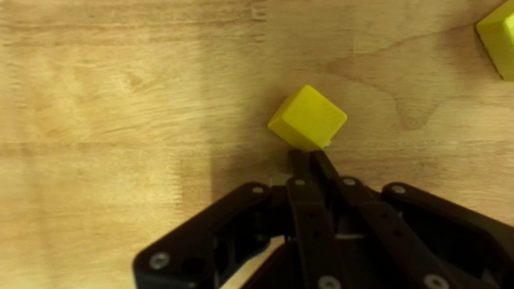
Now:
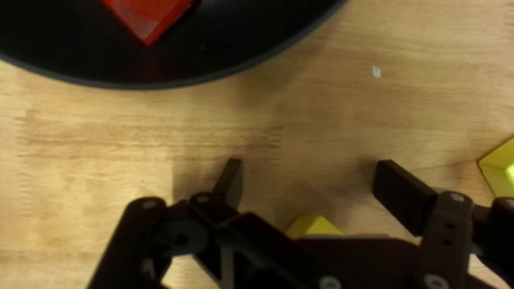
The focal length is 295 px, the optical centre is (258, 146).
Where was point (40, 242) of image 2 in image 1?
[40, 134]
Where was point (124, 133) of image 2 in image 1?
[104, 14]
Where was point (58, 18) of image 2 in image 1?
out of view
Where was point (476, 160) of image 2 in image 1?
[472, 25]
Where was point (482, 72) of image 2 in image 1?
out of view
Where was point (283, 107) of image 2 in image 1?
out of view
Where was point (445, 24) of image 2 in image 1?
out of view
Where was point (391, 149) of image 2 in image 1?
[382, 17]
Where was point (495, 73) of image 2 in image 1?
out of view
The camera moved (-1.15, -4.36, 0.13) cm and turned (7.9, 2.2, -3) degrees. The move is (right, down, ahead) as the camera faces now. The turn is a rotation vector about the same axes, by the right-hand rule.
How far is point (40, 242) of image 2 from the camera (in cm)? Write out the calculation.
Match in image 1: (40, 134)
Lens distortion: small
Corrected for the turn = (40, 134) rotated by (-7.9, -2.2, 3) degrees = (22, 163)
Disparity in y = 163 − 242 = -79 px
Pixels from centre = 163 − 146 = 17 px
Depth = (focal length × move down − pixels from centre × move ahead) ÷ disparity = (295 × (-4.36) − 17 × 0.13) ÷ (-79) = (-1286.2 − 2.21) ÷ (-79) = -1288.41 ÷ (-79) = 16.3 cm
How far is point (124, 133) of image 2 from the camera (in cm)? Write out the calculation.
Match in image 1: (104, 14)
Lens distortion: small
Corrected for the turn = (104, 14) rotated by (-7.9, -2.2, 3) degrees = (104, 50)
Disparity in y = 50 − 133 = -83 px
Pixels from centre = 50 − 146 = -96 px
Depth = (focal length × move down − pixels from centre × move ahead) ÷ disparity = (295 × (-4.36) − (-96) × 0.13) ÷ (-83) = (-1286.2 − (-12.48)) ÷ (-83) = -1273.72 ÷ (-83) = 15.3 cm
